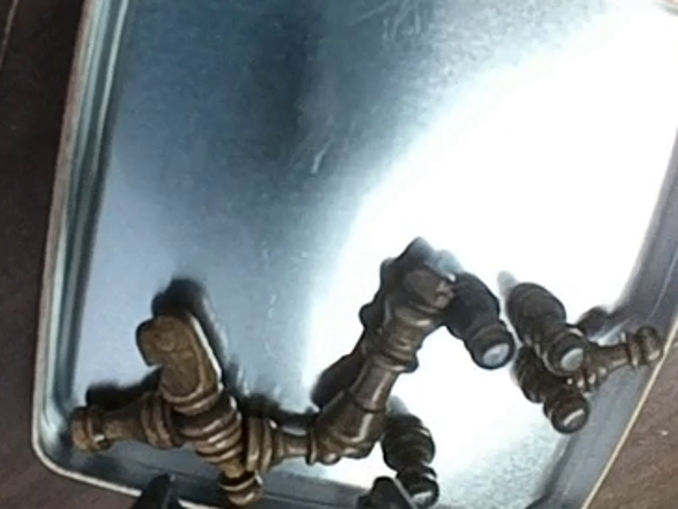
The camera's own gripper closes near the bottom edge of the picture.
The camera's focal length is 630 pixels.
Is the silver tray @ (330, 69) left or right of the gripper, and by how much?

13 millimetres right.

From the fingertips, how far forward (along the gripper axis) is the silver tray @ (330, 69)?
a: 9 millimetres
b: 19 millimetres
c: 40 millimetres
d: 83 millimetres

d: 83 millimetres

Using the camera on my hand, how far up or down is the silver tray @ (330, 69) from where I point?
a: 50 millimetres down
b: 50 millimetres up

b: 50 millimetres up

